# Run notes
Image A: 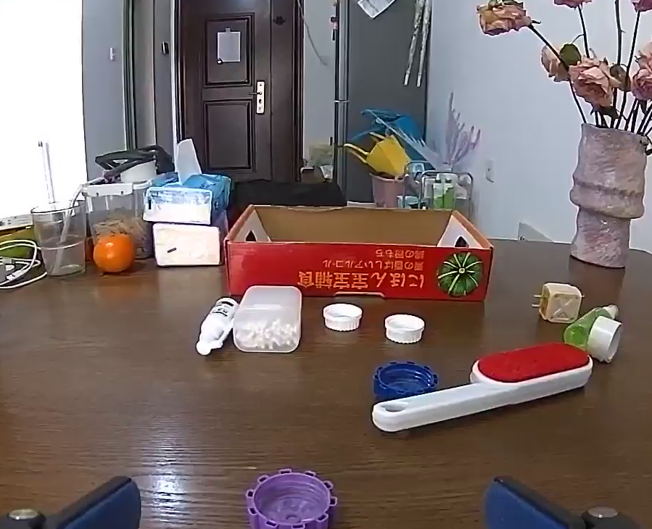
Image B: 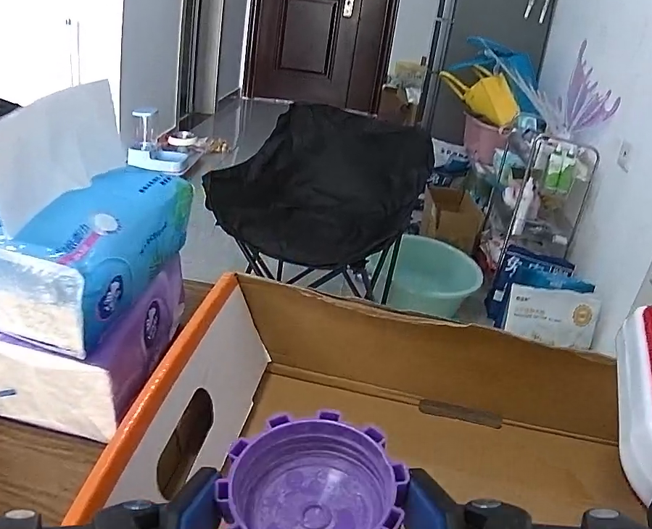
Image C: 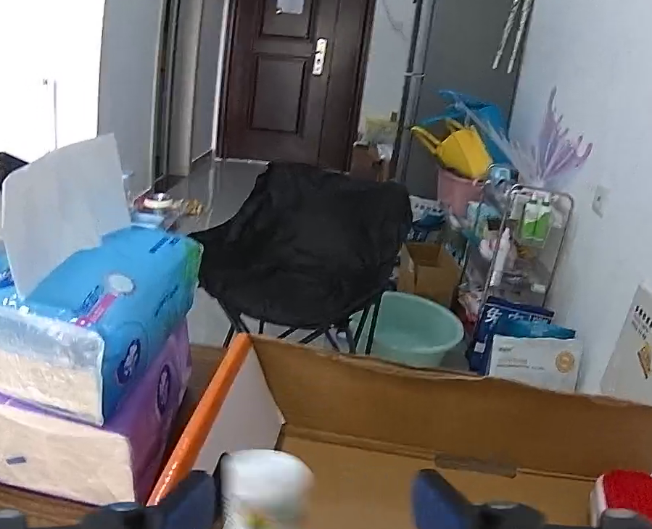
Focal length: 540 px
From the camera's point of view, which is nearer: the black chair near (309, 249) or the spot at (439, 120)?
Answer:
the black chair near (309, 249)
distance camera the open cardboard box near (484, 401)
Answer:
31.7 centimetres
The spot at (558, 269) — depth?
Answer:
184.8 centimetres
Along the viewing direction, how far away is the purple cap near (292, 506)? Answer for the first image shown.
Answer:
31.2 centimetres
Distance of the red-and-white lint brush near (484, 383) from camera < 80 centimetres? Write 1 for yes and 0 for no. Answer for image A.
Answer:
1
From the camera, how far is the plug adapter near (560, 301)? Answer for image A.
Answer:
60.8 centimetres
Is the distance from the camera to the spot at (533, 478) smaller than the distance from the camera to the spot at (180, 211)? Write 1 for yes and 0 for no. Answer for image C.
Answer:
1
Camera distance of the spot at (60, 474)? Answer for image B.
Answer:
25.6 centimetres
